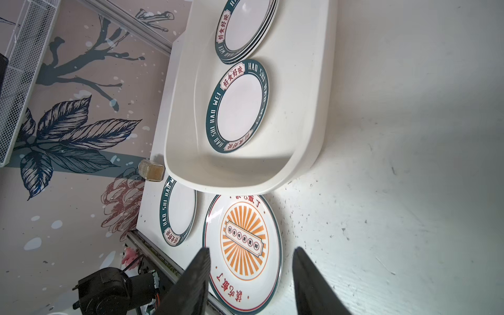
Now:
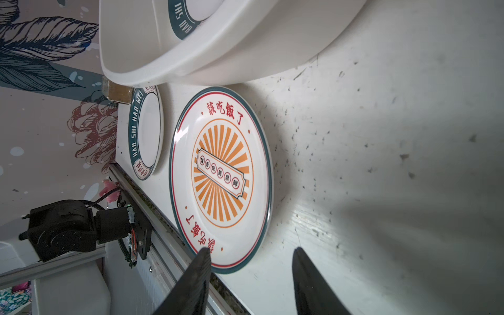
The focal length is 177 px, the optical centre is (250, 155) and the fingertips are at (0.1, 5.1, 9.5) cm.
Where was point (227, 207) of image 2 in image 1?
[251, 264]
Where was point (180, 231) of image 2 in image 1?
[213, 287]
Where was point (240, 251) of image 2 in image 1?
[261, 297]
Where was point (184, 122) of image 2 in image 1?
[216, 203]
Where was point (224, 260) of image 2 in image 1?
[249, 305]
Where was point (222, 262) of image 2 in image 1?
[247, 307]
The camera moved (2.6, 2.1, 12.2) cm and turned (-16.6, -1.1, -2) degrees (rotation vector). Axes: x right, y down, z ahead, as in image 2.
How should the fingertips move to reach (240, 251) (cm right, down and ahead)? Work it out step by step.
Match in image 1: (261, 297)
Lens distortion: small, but non-square pixels can throw off triangulation
Depth: about 16.2 cm
Right of the camera: about -0.9 cm
Down from the camera: about 8.2 cm
From the fingertips = (right, down, depth) - fingertips = (-0.9, 8.2, 16.2) - (0.1, 5.1, 9.5) = (-1.0, 3.1, 6.7) cm
Between the fingers? no
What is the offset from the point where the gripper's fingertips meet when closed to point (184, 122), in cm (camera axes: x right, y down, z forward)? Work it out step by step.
Match in image 1: (216, 203)
Lens distortion: small
Without the rotation = (216, 203) rotated by (16.6, 1.1, 2) degrees = (220, 149)
Disparity in x = 220 - 184 = 36 px
Pixels from centre = 220 - 250 = -30 px
Depth = (focal length * move right - pixels from centre * move ahead) / disparity = (177 * 2.6 - (-30) * 12.2) / 36 = (460.2 - (-366)) / 36 = 826.2 / 36 = 23.0 cm
Right of the camera: about -8.6 cm
Down from the camera: about -4.0 cm
From the fingertips = (right, down, depth) - fingertips = (-8.6, -4.0, 23.0) - (0.1, 5.1, 9.5) = (-8.7, -9.1, 13.5) cm
Between the fingers? no
